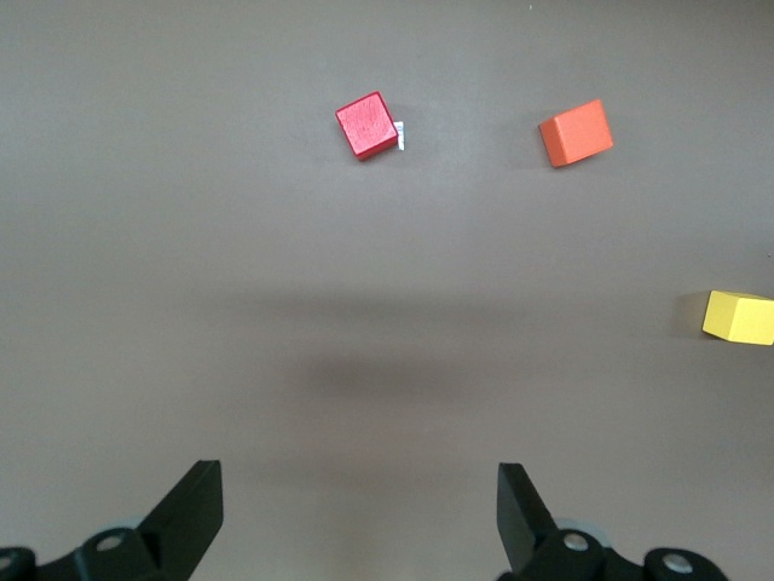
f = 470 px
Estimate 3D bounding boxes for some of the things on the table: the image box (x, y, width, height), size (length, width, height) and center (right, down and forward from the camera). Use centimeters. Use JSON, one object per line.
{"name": "orange block", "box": [539, 99, 74, 68], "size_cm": [5.9, 5.0, 5.0], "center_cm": [19.3, -16.2, 49.1]}

